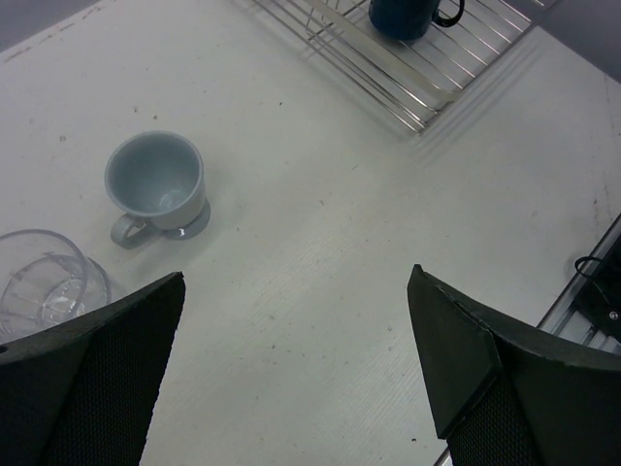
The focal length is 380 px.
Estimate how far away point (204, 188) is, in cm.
36.2
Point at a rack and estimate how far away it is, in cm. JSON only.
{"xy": [414, 80], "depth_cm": 38.7}
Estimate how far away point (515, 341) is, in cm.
8.2
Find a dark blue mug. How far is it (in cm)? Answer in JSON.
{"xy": [404, 19], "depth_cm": 48.1}
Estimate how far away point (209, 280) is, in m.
0.400
